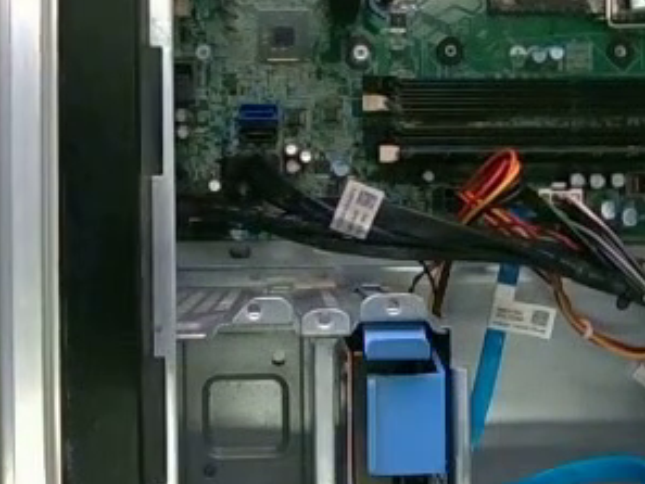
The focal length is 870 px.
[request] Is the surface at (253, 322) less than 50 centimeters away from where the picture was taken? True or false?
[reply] True
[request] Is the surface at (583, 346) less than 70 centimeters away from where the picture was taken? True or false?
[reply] True
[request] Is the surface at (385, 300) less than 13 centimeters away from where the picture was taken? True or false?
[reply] False
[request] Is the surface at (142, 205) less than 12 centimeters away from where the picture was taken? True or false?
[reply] False
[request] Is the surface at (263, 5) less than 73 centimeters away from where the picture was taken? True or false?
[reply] True
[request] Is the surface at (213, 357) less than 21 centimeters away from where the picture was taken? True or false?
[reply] False
